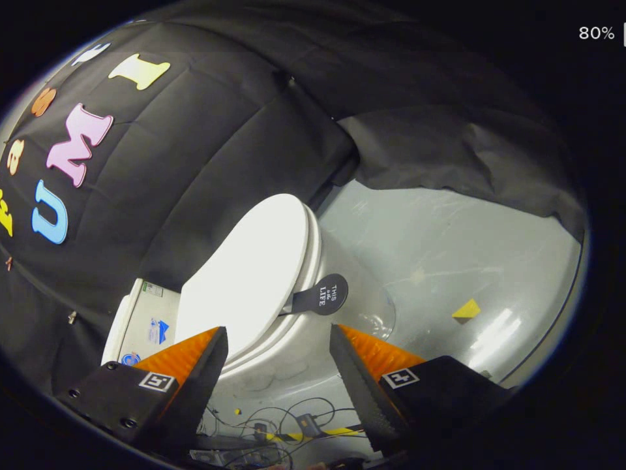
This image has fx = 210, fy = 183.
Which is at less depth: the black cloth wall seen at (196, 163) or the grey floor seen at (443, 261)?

The grey floor

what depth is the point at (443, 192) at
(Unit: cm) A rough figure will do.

62 cm

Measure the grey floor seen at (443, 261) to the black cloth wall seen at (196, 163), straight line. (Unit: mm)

870 mm

